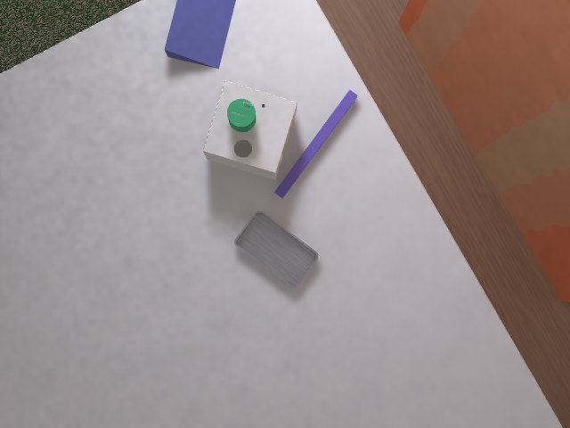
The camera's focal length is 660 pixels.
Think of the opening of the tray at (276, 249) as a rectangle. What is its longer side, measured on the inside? 0.090 meters
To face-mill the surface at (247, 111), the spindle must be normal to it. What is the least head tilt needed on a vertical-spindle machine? 0 degrees
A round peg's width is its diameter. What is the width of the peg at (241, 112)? 0.032 meters
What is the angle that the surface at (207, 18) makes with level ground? 22 degrees
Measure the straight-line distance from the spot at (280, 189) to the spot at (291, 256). 0.082 meters
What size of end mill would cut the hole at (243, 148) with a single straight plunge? 0.021 meters
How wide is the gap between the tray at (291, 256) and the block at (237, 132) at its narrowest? 0.042 meters
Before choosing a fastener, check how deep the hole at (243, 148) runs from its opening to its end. 0.021 meters
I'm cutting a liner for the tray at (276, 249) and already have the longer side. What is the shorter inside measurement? 0.048 meters
